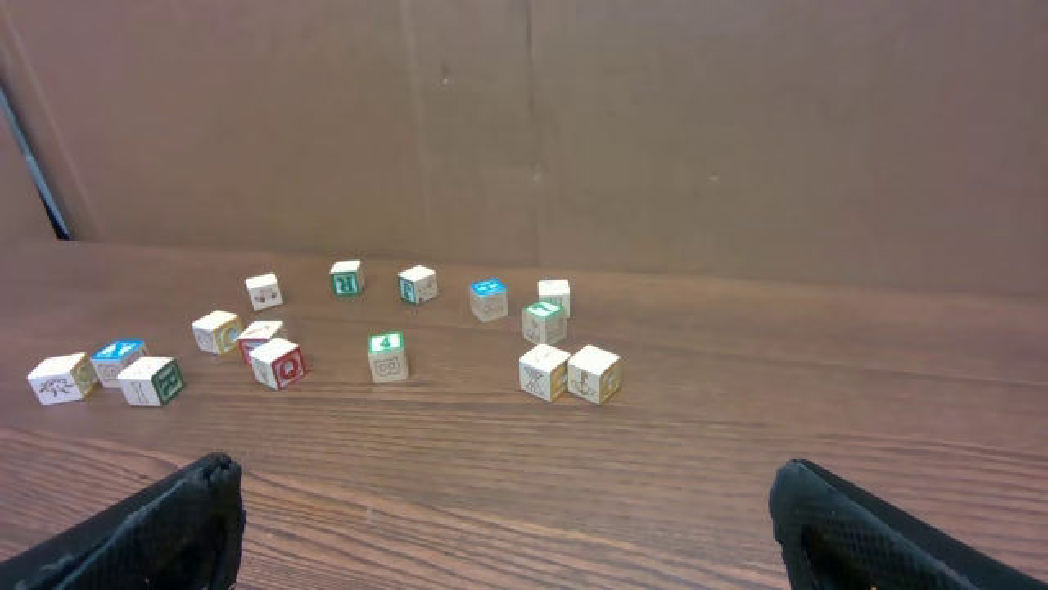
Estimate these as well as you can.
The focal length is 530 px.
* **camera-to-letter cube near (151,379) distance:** 420 mm
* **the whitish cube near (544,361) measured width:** 37 mm
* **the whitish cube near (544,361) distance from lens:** 407 mm
